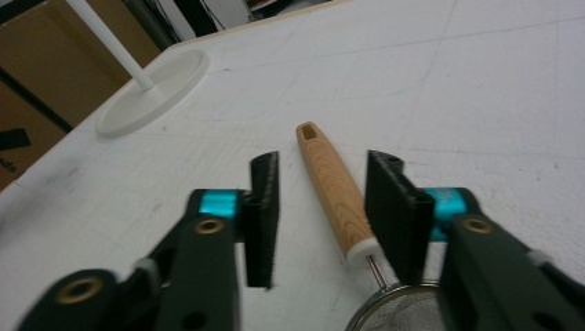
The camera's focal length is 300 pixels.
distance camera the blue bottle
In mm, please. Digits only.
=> Blue bottle not found.
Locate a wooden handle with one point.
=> <334, 188>
